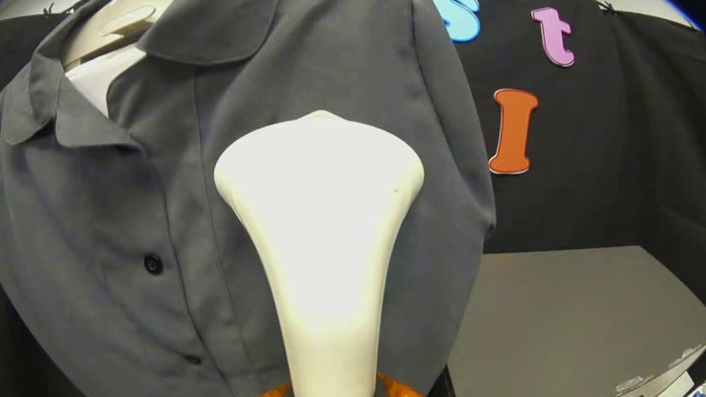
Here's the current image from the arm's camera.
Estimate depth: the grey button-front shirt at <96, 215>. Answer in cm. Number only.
16.4
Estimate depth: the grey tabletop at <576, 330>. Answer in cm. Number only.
29.0
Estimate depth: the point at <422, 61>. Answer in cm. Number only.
18.5
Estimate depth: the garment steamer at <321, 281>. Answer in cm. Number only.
11.1
